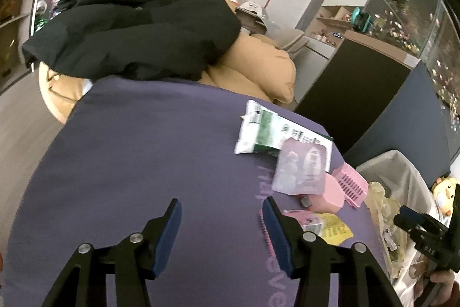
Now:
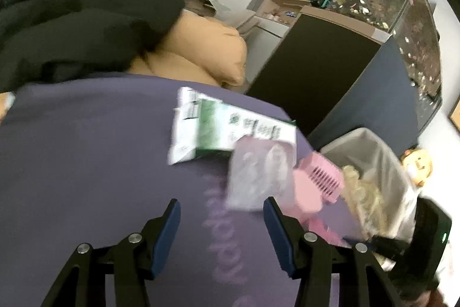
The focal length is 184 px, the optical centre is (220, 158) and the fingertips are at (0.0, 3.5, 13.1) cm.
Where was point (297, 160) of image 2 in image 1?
[331, 168]
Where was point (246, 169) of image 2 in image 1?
[289, 163]
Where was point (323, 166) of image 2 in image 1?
[350, 174]
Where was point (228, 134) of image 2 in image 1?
[280, 138]
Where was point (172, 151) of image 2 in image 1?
[238, 144]
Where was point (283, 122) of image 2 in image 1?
[322, 136]
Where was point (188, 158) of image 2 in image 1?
[248, 151]
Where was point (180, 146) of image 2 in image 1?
[244, 142]
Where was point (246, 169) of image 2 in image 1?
[289, 164]
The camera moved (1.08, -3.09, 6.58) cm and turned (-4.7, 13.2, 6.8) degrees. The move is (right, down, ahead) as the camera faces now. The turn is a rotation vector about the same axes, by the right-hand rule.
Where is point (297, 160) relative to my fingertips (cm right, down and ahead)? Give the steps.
In image 1: (331, 168)
Lens distortion: too large to triangulate
Depth by eye ~ 29.7 cm
Right of the camera ~ 13.3 cm
Down from the camera ~ 0.3 cm
From the fingertips = (right, down, depth) - fingertips = (13.3, 0.3, 29.7) - (0.0, 3.5, 13.1) = (13.3, -3.2, 16.6) cm
Is that point where the fingertips would close? no
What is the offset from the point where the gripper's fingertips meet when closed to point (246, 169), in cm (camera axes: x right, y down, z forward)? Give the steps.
In image 1: (289, 163)
Lens distortion: small
With the camera's turn undone = (289, 163) rotated by (4.7, -13.2, -6.8) degrees = (243, 143)
Disparity in y = 143 - 169 = -26 px
Pixels from centre = 143 - 158 = -15 px
Depth = (focal length * move down - pixels from centre * move ahead) / disparity = (184 * (-3.09) - (-15) * 6.58) / (-26) = (-568.56 - (-98.7)) / (-26) = -469.86 / (-26) = 18.1 cm
Right of the camera = (x - centre x) * depth / focal length = (246 - 220) * 18.1 / 184 = 2.6 cm
Down from the camera = (y - centre y) * depth / focal length = (169 - 158) * 18.1 / 184 = 1.1 cm
From the fingertips = (right, down, depth) - fingertips = (2.6, 1.1, 18.1) - (0.0, 3.5, 13.1) = (2.6, -2.4, 5.0) cm
Is that point where the fingertips would close? no
